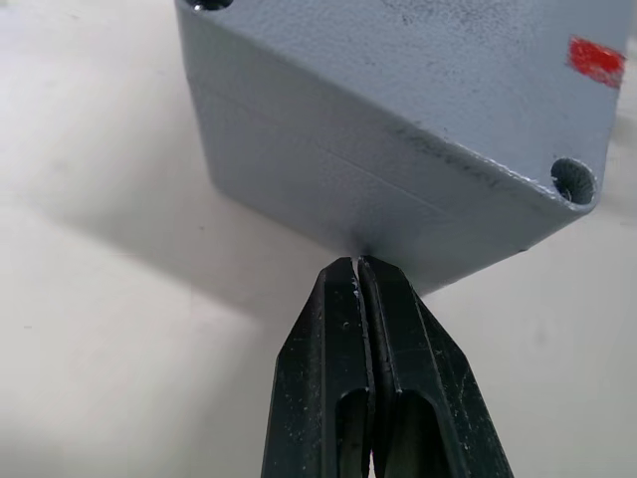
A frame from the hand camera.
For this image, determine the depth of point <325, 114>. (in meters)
Around 0.063m.

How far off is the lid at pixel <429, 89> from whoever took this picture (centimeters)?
Around 6.0cm.

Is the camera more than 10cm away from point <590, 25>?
Nope.

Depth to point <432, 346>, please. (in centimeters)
Around 6.4cm.

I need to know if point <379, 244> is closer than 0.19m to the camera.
Yep.

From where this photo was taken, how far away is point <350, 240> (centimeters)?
Around 9.2cm.

